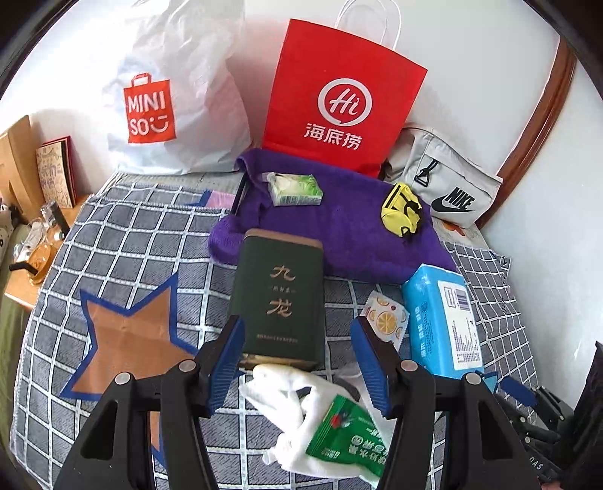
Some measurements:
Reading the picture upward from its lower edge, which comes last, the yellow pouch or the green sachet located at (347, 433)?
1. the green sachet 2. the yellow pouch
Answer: 2.
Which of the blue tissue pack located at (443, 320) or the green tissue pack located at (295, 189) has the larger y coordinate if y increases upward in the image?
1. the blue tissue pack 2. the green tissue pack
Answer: 2.
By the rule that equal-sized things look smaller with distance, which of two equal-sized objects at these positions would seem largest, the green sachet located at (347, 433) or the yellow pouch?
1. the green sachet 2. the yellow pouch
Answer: 1.
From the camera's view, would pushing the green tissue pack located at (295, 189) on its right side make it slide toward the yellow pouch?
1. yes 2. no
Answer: 2.
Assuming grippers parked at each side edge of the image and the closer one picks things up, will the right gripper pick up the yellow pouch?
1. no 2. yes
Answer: 2.
